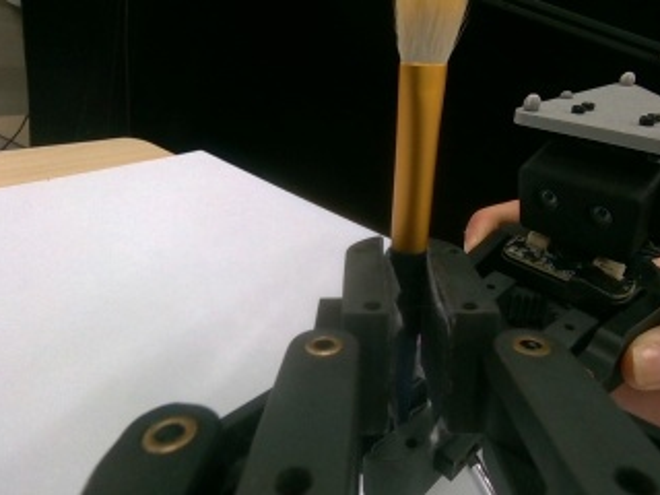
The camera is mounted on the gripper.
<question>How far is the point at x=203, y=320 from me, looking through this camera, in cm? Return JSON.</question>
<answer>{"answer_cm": 30.2}</answer>
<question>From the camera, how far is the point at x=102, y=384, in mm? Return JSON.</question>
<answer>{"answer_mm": 236}</answer>
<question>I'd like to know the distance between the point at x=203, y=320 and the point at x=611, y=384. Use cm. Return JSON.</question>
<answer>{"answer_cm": 24.0}</answer>
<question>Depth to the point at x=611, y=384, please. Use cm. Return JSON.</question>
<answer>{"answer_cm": 13.5}</answer>
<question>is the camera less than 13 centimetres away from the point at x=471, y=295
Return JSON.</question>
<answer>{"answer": true}</answer>
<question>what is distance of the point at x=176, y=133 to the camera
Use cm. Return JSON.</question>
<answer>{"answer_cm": 137.9}</answer>
